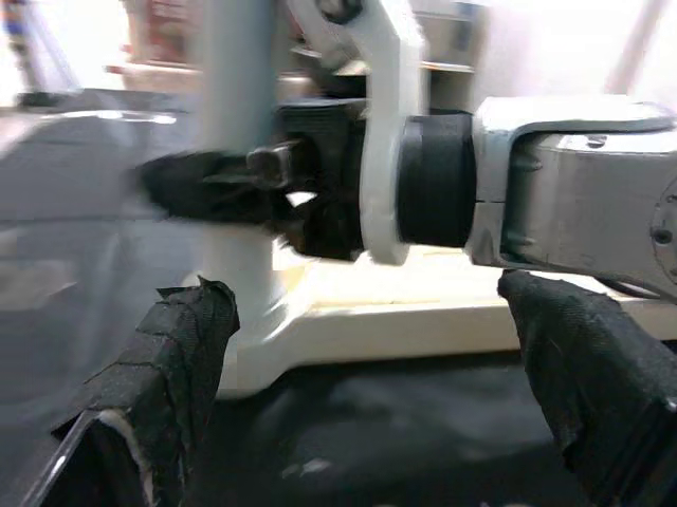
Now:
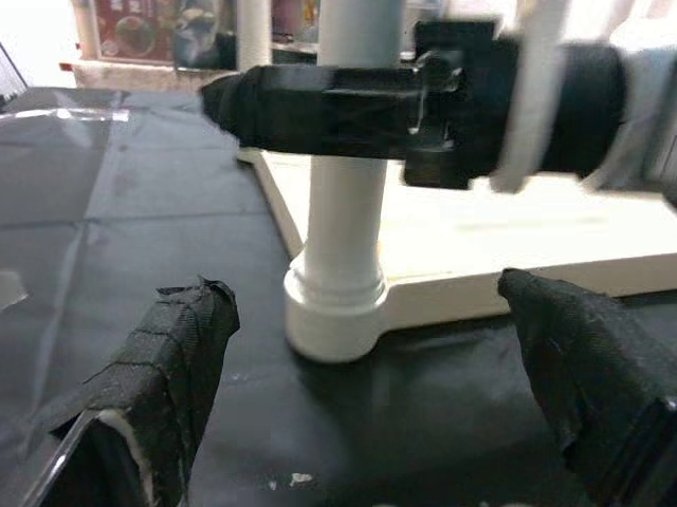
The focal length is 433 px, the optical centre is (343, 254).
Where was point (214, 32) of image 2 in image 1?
hidden
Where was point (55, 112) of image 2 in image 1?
[101, 113]
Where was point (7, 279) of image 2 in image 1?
[56, 268]
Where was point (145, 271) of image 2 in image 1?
[177, 268]
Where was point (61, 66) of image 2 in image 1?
[112, 68]
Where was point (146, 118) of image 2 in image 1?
[181, 120]
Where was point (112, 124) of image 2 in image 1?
[152, 125]
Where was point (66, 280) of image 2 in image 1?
[106, 272]
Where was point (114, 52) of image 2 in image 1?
[158, 55]
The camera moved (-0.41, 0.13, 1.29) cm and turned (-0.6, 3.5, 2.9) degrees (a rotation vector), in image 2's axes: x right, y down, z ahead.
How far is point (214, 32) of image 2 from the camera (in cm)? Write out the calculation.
In image 1: hidden, so can't triangulate
Depth by eye: about 107.3 cm
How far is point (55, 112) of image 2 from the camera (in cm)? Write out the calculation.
In image 1: (101, 113)
Lens distortion: small
Corrected for the turn = (101, 113) rotated by (0.6, -3.5, -2.9) degrees = (57, 116)
Disparity in y = 116 - 112 = 4 px, too small to triangulate
Depth by eye: about 56.8 cm
